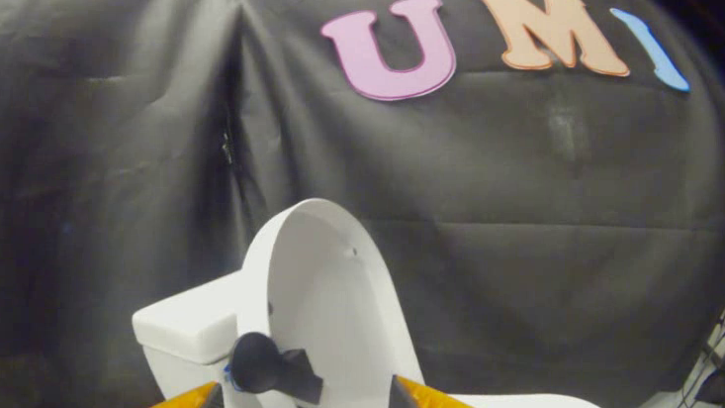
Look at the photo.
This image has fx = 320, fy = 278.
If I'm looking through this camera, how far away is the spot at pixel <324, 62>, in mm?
819
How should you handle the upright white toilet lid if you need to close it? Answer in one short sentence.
Lower it slowly and keep it supported so it doesn't slam.
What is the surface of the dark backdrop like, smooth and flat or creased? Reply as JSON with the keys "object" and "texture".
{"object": "dark backdrop", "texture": "creased"}
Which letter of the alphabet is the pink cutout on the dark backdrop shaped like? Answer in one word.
U
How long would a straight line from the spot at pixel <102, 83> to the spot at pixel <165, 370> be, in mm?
677
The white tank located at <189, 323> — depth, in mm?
217
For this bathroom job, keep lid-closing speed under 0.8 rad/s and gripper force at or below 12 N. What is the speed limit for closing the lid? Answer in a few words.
Under 0.8 rad/s
